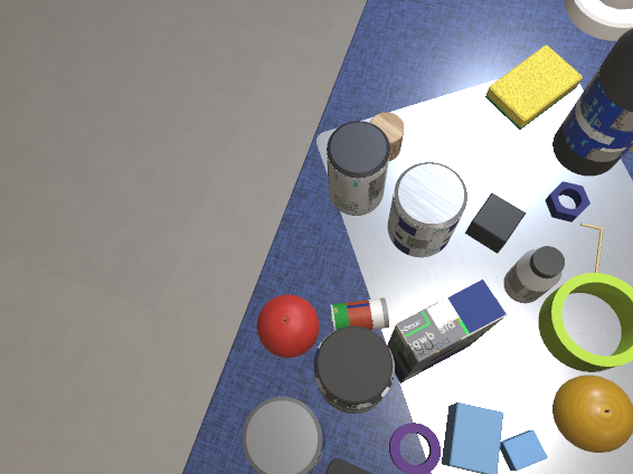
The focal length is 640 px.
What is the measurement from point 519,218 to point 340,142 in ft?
0.716

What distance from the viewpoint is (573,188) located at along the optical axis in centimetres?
75.6

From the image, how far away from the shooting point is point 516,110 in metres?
0.785

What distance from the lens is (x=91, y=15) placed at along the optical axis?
2.029 m

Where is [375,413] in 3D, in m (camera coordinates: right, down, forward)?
(0.063, 0.189, 0.707)

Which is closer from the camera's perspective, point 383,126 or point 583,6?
point 383,126

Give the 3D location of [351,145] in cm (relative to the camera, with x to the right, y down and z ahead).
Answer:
(3.7, -9.5, 67.2)

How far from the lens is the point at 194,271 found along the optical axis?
174.6 centimetres

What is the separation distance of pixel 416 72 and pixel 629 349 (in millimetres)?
408

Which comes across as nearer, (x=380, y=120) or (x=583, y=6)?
(x=380, y=120)

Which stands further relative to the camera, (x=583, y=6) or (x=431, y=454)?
(x=583, y=6)

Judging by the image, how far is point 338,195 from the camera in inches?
28.75

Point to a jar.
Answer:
(353, 369)

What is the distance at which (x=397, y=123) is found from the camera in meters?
0.754

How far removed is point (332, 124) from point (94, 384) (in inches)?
45.69

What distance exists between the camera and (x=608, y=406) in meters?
0.636

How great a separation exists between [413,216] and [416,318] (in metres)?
0.135

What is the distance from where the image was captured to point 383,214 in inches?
30.57
